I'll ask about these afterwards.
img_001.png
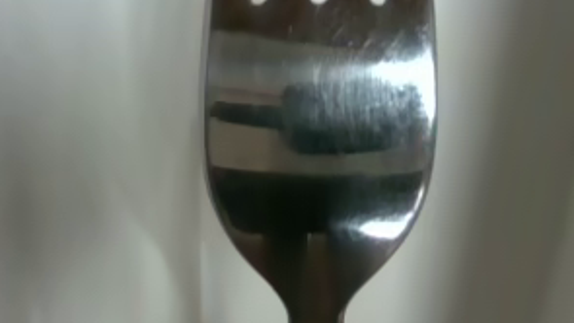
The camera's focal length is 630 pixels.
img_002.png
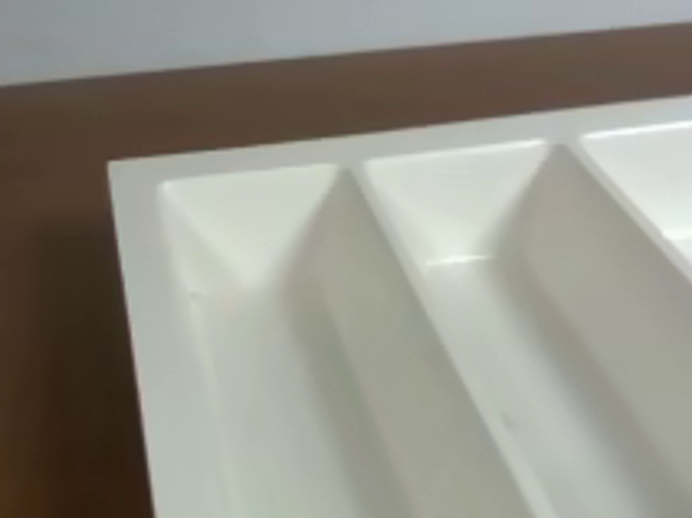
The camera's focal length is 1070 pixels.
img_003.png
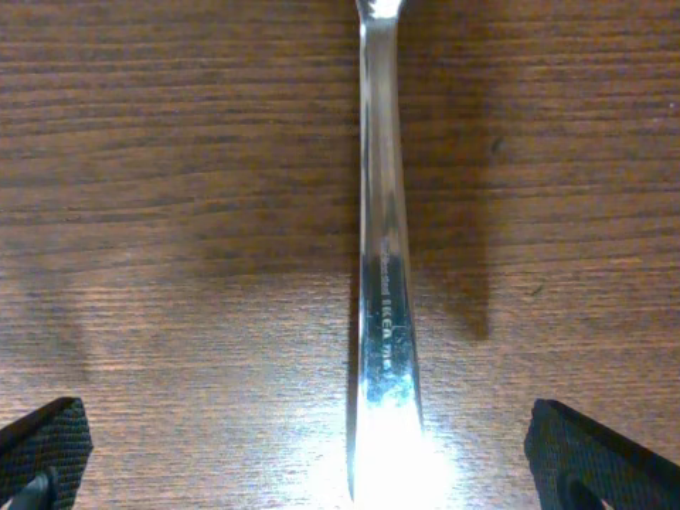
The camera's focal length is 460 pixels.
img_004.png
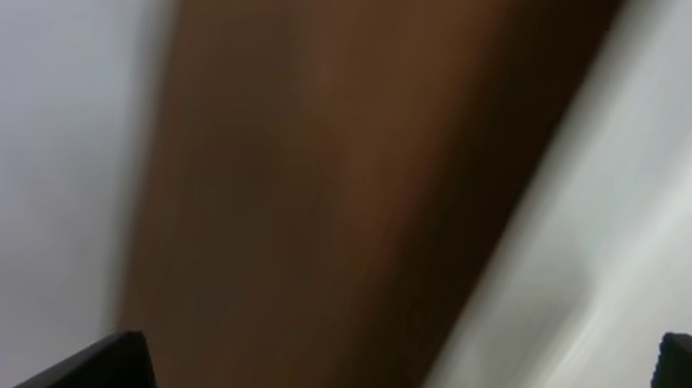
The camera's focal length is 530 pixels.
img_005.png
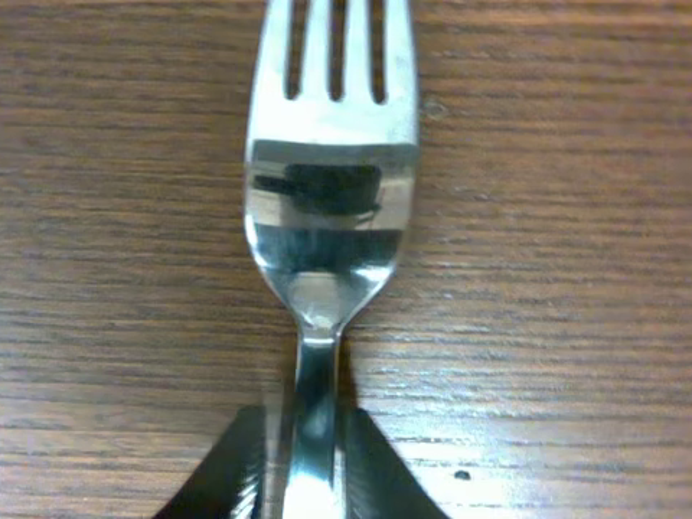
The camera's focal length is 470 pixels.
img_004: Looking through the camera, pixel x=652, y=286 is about 15.2 cm away.
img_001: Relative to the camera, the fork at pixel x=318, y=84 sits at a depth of 7.7 cm.
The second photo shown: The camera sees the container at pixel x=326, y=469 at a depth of 35.3 cm.
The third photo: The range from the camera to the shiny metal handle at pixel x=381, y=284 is 10.5 cm.
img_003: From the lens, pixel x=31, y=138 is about 9.1 cm away.
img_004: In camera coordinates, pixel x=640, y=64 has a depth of 13.5 cm.
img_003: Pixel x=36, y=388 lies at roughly 10.2 cm from the camera.
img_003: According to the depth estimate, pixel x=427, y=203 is 10.7 cm from the camera.
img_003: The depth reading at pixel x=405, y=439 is 11.4 cm.
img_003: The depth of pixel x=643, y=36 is 10.7 cm.
